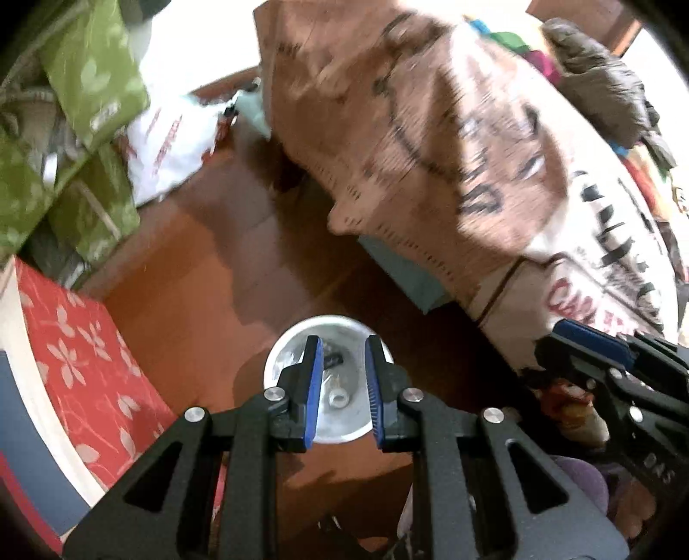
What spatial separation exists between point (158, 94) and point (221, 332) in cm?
59.7

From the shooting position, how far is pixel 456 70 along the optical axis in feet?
0.523

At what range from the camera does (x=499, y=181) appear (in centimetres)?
21.2

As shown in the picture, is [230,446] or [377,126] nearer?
[230,446]

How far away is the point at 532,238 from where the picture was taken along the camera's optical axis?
0.202 m

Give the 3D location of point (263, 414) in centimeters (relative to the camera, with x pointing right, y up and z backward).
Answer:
(-2.5, -4.1, -6.9)

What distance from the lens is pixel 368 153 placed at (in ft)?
0.745

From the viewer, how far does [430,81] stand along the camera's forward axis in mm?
171

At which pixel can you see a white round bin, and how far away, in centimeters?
(297, 338), 38.0 centimeters

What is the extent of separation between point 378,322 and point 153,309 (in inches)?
20.63

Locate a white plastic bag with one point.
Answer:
[172,142]

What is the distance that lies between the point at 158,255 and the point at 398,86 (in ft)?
2.032

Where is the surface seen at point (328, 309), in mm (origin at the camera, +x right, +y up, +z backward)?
(-36, -68, -566)

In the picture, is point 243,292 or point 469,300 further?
point 243,292

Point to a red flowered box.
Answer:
[86, 366]

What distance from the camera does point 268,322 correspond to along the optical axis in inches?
21.02

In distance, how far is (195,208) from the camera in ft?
1.926

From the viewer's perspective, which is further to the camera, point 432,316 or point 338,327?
point 432,316

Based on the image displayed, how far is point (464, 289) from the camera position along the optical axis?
0.286 metres

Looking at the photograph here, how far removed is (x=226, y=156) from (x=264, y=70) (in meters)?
0.411

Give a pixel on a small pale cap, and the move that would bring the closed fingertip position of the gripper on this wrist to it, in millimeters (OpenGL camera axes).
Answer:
(338, 396), offset (-13, -198, -355)
